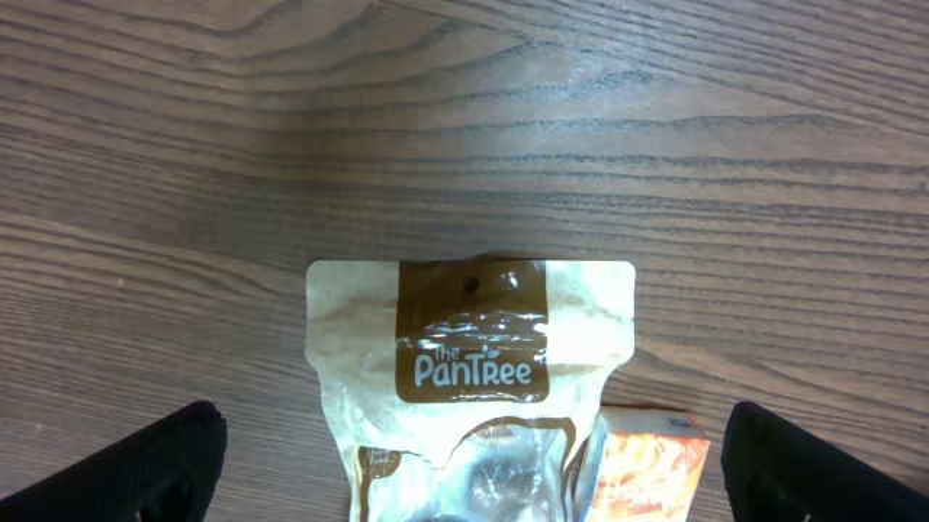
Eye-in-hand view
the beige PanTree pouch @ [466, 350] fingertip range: 11.7 cm
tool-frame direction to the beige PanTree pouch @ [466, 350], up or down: down
